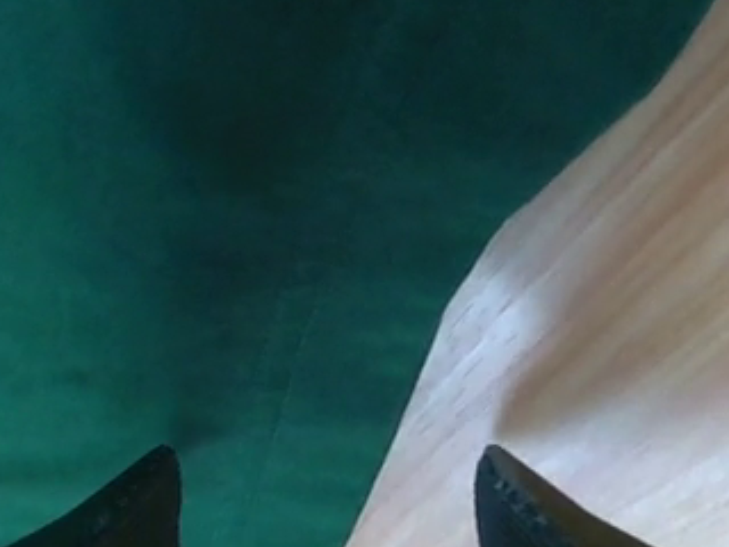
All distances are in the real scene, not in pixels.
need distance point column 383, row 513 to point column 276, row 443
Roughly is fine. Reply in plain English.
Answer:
Straight line: 0.03 m.
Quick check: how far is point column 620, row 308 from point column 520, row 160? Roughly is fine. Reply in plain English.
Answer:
Just about 0.03 m.
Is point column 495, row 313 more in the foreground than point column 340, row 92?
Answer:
No.
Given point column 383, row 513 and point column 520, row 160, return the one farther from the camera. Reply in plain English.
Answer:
Point column 383, row 513 is further.
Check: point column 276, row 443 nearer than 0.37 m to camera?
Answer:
Yes.
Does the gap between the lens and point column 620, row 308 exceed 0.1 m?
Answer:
Yes.
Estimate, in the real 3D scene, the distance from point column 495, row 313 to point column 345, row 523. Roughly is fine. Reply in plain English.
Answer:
It's about 0.06 m.
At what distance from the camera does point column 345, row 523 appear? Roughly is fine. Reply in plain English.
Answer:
That's 0.17 m.
